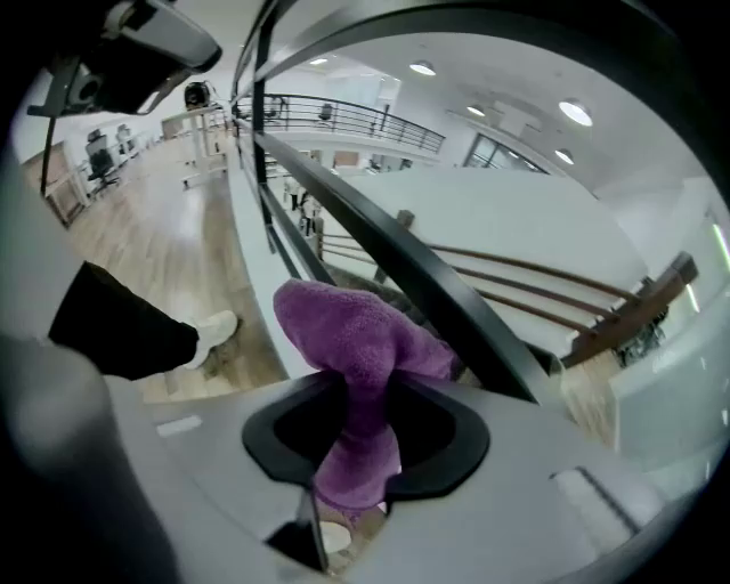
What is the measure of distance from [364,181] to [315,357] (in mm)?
2556

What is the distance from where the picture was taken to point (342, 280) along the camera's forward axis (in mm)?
2910

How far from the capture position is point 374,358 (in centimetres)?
8.7

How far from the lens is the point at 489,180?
1060 millimetres

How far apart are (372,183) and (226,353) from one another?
7.589 feet

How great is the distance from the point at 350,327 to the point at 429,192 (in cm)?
182.4

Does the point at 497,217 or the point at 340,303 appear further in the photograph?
the point at 497,217

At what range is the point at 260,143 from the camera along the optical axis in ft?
1.067

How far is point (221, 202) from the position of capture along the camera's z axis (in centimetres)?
106.4

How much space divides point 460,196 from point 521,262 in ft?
2.476

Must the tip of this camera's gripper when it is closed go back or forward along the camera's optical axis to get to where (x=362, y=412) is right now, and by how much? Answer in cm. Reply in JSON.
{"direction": "back", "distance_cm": 2.1}

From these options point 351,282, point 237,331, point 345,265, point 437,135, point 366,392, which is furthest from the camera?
point 437,135

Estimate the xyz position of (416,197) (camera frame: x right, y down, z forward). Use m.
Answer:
(0.506, -0.937, 1.646)

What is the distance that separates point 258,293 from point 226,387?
37.6cm

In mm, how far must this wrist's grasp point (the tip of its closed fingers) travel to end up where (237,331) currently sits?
719

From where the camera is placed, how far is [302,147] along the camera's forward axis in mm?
3422

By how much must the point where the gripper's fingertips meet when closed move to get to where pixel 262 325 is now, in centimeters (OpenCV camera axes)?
(-42.4, 10.4, 52.0)

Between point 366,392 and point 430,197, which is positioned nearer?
point 366,392

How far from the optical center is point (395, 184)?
5.872 ft

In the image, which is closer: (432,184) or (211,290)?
(211,290)

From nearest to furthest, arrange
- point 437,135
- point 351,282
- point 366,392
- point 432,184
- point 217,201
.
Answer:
point 366,392 < point 217,201 < point 432,184 < point 351,282 < point 437,135

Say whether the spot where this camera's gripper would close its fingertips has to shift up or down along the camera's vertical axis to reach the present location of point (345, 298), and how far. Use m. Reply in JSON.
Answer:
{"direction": "up", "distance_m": 0.047}

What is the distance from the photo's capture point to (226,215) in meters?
0.981

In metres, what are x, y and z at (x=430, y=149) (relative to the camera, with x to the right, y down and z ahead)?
(2.590, -5.748, 5.825)

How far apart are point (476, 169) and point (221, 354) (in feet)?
6.491

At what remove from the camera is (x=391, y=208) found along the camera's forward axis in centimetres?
196.2

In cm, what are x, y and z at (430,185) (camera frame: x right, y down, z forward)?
(60.4, -99.4, 147.8)
